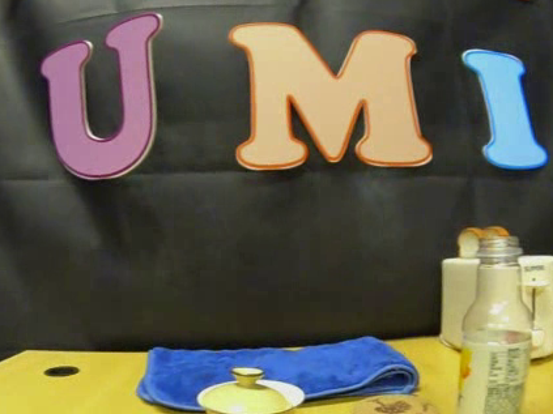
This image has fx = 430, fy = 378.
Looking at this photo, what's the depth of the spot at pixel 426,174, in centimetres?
Approx. 70.2 cm.
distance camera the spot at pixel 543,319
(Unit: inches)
Approx. 17.7 in.
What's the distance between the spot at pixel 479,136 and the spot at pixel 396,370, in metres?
Approx. 0.537 m.
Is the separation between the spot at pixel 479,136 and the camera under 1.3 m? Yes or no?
Yes.
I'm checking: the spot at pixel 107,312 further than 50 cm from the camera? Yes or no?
Yes.
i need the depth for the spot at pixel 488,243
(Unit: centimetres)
Approx. 30.6 cm.
